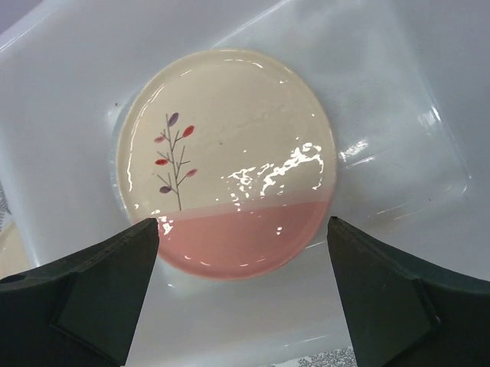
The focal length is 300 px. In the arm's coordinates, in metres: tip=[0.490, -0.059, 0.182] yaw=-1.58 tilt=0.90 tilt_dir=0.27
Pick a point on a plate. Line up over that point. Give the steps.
Plate: pixel (227, 154)
Where the gripper would land: (287, 207)
Offset right in the image ≈ -0.055 m
Offset up in the image ≈ 0.045 m
Image right, in the arm's axes = (cos(yaw), sin(yaw)) = (cos(-1.58), sin(-1.58)) = (-0.009, -1.000)
Image up, in the arm's axes = (-sin(yaw), cos(yaw)) = (1.000, -0.009)
Move = offset right × image right + offset up × image up = -0.055 × (-0.009, -1.000) + 0.045 × (1.000, -0.009) = (0.045, 0.055) m
New position = tip + move = (0.490, -0.059) + (0.045, 0.055) = (0.535, -0.004) m
Distance to move = √(0.045² + 0.055²) = 0.071 m
Lined up before moving (within 0.02 m)? 0.071 ≥ 0.02, so no
